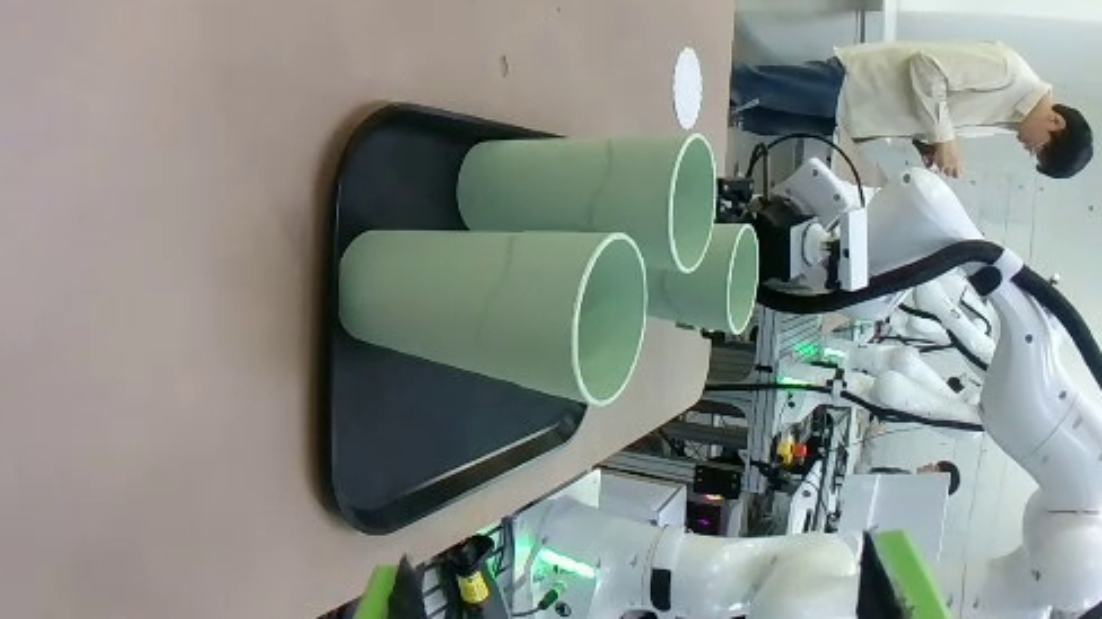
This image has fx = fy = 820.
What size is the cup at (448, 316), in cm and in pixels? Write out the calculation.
True size ≈ 17.0 cm
Opposite edges: (339, 315), (643, 320)
Size in pixels = sqrt((643 - 339)^2 + (320 - 315)^2) = 304 px
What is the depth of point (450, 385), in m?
0.556
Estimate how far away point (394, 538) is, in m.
0.506
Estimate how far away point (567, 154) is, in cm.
50.5
